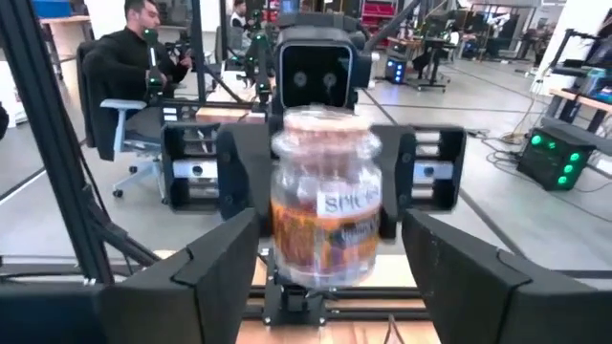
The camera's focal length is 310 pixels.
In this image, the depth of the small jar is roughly 9.9 cm.
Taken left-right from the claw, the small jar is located 0.4 cm to the left.
